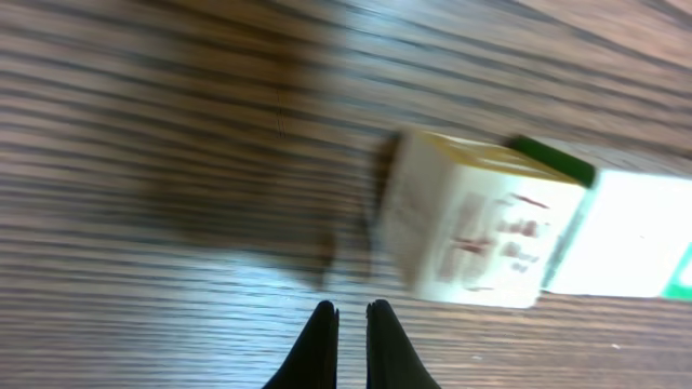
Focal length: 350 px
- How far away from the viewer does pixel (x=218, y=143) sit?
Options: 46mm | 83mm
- 83mm
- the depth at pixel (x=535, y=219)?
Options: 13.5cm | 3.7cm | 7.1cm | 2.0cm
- 7.1cm
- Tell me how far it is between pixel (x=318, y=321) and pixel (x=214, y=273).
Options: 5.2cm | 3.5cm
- 3.5cm
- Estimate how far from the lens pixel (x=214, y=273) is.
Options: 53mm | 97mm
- 97mm
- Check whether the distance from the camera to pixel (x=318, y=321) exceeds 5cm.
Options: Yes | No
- Yes
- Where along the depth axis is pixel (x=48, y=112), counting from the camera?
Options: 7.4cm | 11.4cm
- 7.4cm
